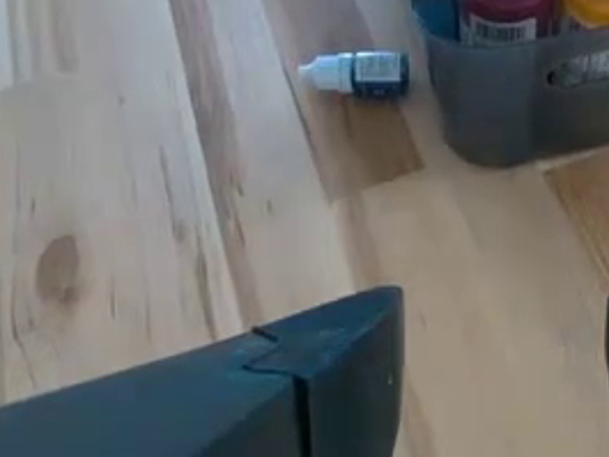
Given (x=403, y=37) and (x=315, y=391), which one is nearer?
(x=315, y=391)

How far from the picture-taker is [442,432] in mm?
255

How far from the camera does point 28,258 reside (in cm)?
32.5

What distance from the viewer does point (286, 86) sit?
345mm

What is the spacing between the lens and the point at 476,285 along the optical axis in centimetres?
27.8

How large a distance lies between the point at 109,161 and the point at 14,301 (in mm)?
69

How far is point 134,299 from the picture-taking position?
1.003 feet

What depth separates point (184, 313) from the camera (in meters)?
0.298

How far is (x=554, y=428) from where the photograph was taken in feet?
0.810

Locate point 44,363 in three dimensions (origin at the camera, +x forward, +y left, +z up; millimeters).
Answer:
(300, 94, -50)

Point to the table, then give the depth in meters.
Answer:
[40, 237], 0.330 meters

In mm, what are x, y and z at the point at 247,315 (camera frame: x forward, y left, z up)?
(293, 20, -33)

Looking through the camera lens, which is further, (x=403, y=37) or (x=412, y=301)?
(x=403, y=37)

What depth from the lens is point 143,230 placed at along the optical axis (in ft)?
1.054

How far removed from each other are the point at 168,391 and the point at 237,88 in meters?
0.295

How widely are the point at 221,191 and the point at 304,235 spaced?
0.043 m

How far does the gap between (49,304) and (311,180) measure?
0.112 m
